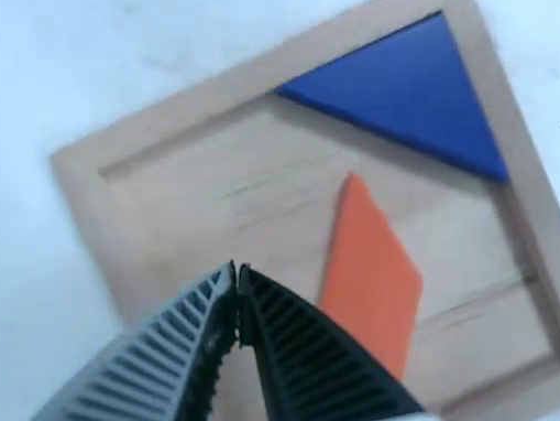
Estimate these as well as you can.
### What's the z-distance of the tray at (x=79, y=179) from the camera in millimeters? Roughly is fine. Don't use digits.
One hundred thirty-six millimetres

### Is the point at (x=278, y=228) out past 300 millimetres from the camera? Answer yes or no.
No

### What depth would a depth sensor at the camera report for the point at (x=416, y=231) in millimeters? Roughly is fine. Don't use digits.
One hundred forty millimetres

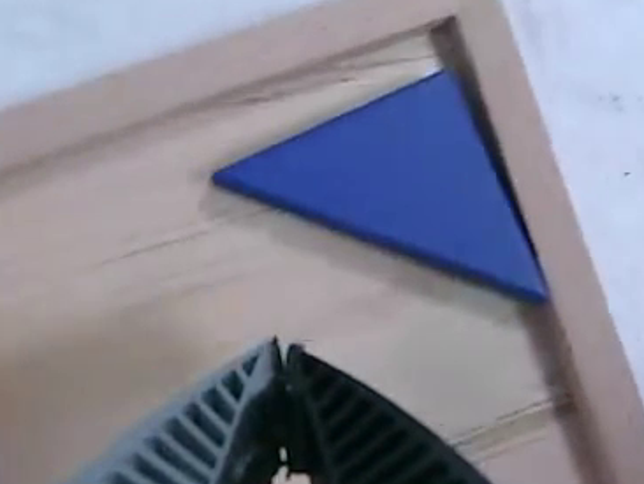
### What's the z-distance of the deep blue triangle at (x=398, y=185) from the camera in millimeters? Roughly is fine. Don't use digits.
One hundred forty-five millimetres

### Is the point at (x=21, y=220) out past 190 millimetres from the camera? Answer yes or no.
No

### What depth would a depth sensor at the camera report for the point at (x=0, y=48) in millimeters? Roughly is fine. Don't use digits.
One hundred forty-six millimetres

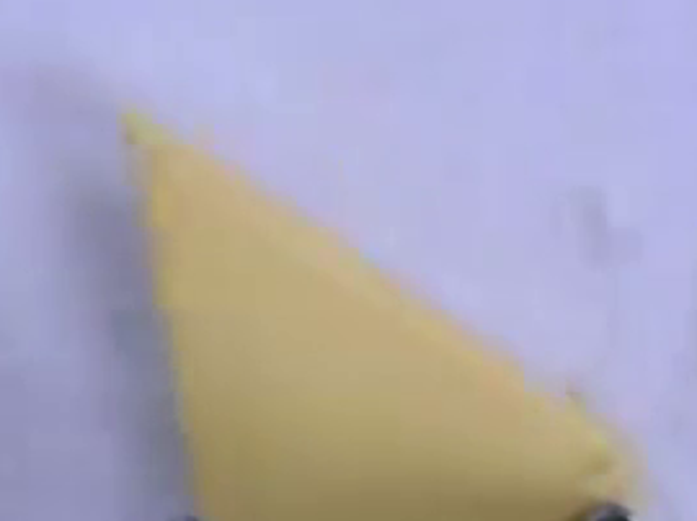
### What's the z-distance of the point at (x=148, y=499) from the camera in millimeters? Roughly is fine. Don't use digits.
One hundred twenty-five millimetres

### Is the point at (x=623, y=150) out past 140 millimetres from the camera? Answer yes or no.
No

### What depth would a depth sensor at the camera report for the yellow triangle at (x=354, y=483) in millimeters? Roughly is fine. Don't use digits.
One hundred fifteen millimetres

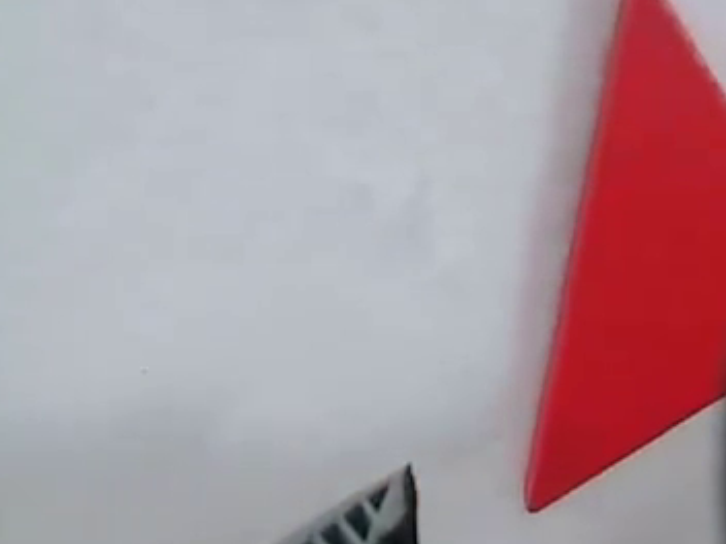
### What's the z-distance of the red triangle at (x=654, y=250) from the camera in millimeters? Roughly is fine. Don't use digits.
One hundred fifty-one millimetres

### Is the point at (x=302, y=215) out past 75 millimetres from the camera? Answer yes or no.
Yes

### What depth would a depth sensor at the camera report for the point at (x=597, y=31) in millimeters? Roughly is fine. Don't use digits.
One hundred forty-four millimetres

